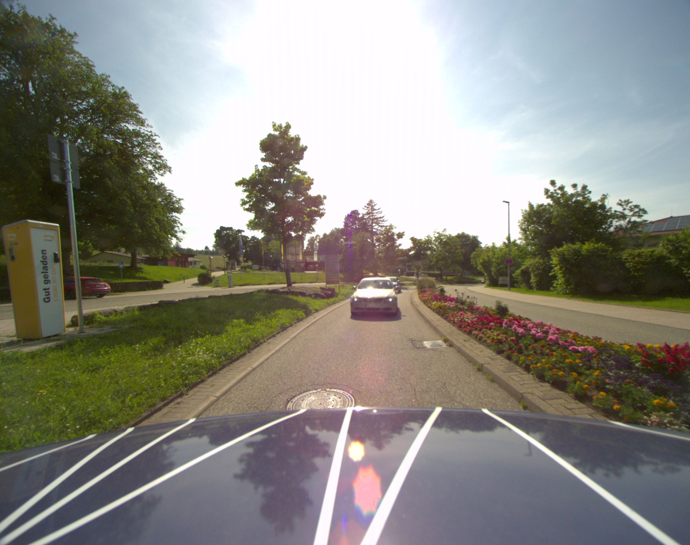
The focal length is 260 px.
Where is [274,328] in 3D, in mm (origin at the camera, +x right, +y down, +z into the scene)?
(-1895, 1501, 7076)

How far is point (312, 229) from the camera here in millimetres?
16583

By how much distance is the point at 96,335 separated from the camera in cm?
515

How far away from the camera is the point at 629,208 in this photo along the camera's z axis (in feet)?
60.3

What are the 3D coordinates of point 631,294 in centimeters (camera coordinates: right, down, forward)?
(1528, 120, 1363)

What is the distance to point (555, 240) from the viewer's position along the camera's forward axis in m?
18.9

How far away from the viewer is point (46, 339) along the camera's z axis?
4184 mm

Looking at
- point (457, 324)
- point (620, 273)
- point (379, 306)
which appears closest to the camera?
point (457, 324)

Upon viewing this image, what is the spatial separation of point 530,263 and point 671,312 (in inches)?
569

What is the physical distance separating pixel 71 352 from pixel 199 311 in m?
3.84

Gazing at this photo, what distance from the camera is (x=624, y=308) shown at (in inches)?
414

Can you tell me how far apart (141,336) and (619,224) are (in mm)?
25303

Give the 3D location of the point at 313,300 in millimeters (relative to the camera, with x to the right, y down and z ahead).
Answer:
(-1645, 1469, 13530)

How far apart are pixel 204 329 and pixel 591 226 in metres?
24.8

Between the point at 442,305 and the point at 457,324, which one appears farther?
the point at 442,305

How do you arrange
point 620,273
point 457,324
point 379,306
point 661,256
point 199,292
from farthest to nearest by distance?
point 199,292
point 620,273
point 661,256
point 379,306
point 457,324

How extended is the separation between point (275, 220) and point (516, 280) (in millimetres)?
26948

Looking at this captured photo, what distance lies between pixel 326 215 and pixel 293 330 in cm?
997

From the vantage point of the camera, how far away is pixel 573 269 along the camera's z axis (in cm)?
1420

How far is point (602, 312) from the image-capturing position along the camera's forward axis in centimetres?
1031

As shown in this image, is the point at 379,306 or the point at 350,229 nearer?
the point at 379,306

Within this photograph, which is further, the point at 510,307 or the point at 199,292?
the point at 199,292

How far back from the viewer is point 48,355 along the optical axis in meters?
3.94
